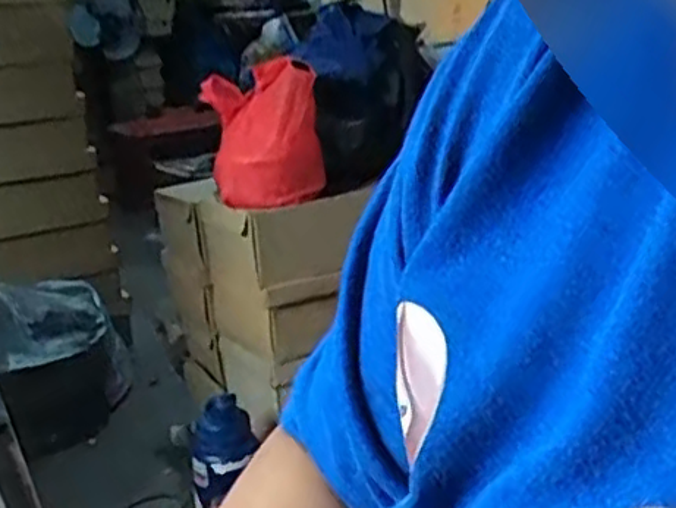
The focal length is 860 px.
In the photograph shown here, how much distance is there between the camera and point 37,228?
1.839 m

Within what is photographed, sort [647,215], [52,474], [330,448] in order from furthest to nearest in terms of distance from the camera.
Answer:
[52,474], [330,448], [647,215]

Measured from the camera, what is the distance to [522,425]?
195 mm

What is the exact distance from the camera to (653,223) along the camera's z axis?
184 mm

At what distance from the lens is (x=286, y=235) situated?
3.681 ft

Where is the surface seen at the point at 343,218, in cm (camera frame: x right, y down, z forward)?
(0.8, -5.0, 118.9)

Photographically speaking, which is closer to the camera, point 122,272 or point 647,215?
point 647,215

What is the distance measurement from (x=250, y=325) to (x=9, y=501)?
1.302ft

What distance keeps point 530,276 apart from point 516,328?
0.042 ft

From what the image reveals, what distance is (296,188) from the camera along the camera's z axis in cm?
113.1

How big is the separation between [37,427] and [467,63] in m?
1.402

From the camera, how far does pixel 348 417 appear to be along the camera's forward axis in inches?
11.52

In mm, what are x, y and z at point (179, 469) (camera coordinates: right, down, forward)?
(-273, 371, 1471)

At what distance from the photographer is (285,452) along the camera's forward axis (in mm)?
348

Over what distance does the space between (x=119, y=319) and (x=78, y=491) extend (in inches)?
18.32

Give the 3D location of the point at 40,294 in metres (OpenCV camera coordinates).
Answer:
(-0.583, 0.079, 1.661)

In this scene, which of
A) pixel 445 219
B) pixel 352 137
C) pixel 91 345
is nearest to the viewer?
pixel 445 219

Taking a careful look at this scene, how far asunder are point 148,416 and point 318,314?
69.1cm

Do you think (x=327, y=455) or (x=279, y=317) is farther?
(x=279, y=317)

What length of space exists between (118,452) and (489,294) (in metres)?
1.543

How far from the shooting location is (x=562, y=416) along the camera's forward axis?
0.188 metres

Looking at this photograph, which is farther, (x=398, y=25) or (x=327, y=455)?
(x=398, y=25)

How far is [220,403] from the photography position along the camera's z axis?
1.060 m
